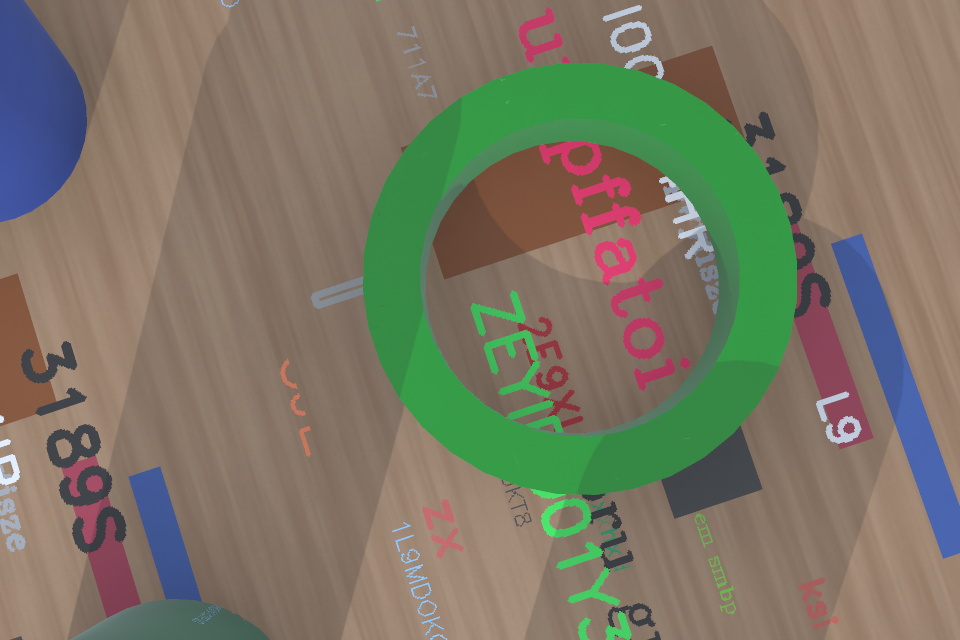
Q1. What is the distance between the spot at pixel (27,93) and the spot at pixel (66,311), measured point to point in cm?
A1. 6.8 cm

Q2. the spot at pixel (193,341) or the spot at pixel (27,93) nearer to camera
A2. the spot at pixel (27,93)

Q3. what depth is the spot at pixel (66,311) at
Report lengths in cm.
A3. 28.7 cm

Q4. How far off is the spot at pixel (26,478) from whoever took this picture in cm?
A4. 28.5 cm

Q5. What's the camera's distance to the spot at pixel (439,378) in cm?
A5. 26.2 cm

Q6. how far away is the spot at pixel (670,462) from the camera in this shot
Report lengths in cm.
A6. 26.0 cm

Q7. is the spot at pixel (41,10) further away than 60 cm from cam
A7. nope

